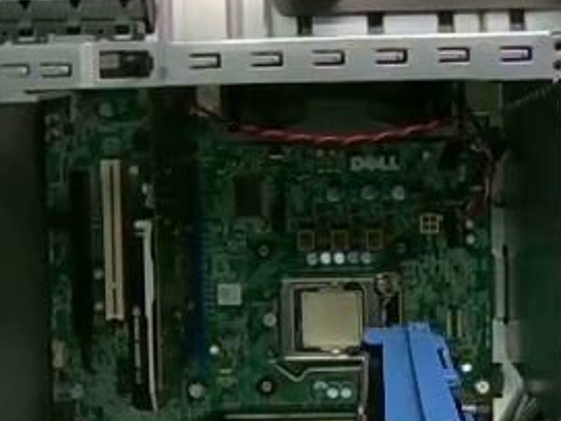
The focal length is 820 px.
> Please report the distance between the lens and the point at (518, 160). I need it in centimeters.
39.8cm.
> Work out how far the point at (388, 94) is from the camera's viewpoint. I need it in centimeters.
43.1cm.
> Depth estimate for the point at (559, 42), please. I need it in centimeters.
27.8cm.
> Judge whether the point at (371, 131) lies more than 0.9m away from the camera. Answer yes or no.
No.
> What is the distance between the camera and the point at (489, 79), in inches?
11.1in.
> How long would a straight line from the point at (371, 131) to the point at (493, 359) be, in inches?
5.6in.
